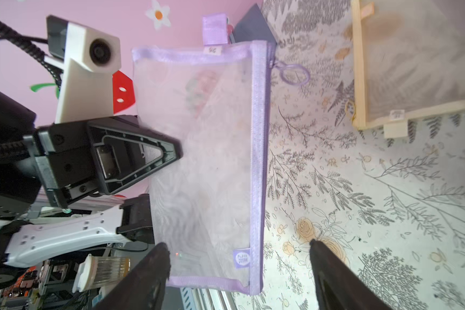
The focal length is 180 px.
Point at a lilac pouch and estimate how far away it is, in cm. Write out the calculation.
Position in the image: (201, 160)
Edges: (200, 50), (213, 288)
Size in pixels = √((213 - 200)² + (288 - 50)²) = 238 px
Actual size ≈ 17.7 cm
Distance from the camera = focal length × actual size / size in pixels = 180 × 17.7 / 238 = 13.4 cm
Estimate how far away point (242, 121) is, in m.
0.131
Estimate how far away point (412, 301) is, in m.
0.176
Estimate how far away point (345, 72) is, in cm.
28.8
